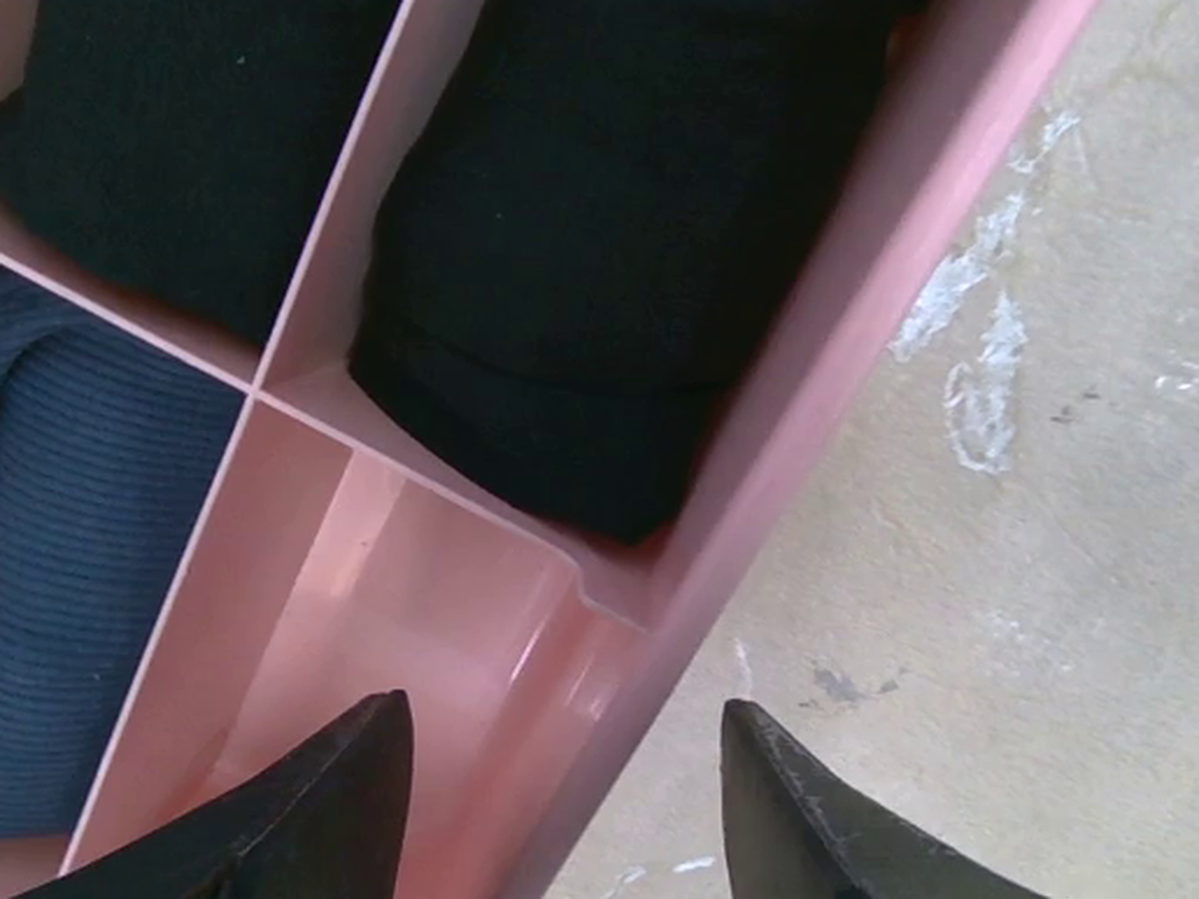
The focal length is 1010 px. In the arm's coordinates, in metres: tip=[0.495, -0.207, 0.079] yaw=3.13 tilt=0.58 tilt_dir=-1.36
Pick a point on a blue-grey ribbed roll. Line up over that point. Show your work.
Blue-grey ribbed roll: pixel (22, 404)
Going straight down, the gripper lands at: (563, 715)
Offset right in the image: about -0.085 m
Offset up in the image: about 0.043 m
Image right, in the arm's axes = (cos(yaw), sin(yaw)) = (cos(3.13), sin(3.13)) = (-1.000, 0.012)
Image up, in the arm's axes = (-sin(yaw), cos(yaw)) = (-0.012, -1.000)
Move = offset right * image right + offset up * image up = -0.085 * (-1.000, 0.012) + 0.043 * (-0.012, -1.000) = (0.084, -0.044) m
Target = tip + move = (0.495, -0.207) + (0.084, -0.044) = (0.579, -0.251) m
Distance to move = sqrt(0.084^2 + (-0.044)^2) = 0.095 m
Lined up to begin with (within 0.02 m)? 0.095 >= 0.02, so no
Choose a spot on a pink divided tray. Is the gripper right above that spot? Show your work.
Pink divided tray: pixel (371, 581)
Going straight down, the gripper lands at: (563, 715)
Offset right in the image: about -0.052 m
Offset up in the image: about -0.001 m
Image right, in the arm's axes = (cos(yaw), sin(yaw)) = (cos(3.13), sin(3.13)) = (-1.000, 0.012)
Image up, in the arm's axes = (-sin(yaw), cos(yaw)) = (-0.012, -1.000)
Move = offset right * image right + offset up * image up = -0.052 * (-1.000, 0.012) + (-0.001) * (-0.012, -1.000) = (0.052, 0.000) m
Target = tip + move = (0.495, -0.207) + (0.052, 0.000) = (0.547, -0.207) m
Distance to move = sqrt(0.052^2 + 0.000^2) = 0.052 m
Lined up (within 0.02 m)? 0.052 >= 0.02, so no
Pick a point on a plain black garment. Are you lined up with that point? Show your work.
Plain black garment: pixel (159, 150)
Going straight down, the gripper lands at: (563, 715)
Offset right in the image: about -0.051 m
Offset up in the image: about 0.077 m
Image right, in the arm's axes = (cos(yaw), sin(yaw)) = (cos(3.13), sin(3.13)) = (-1.000, 0.012)
Image up, in the arm's axes = (-sin(yaw), cos(yaw)) = (-0.012, -1.000)
Move = offset right * image right + offset up * image up = -0.051 * (-1.000, 0.012) + 0.077 * (-0.012, -1.000) = (0.050, -0.078) m
Target = tip + move = (0.495, -0.207) + (0.050, -0.078) = (0.545, -0.285) m
Distance to move = sqrt(0.050^2 + (-0.078)^2) = 0.093 m
Lined up (within 0.02 m)? 0.093 >= 0.02, so no
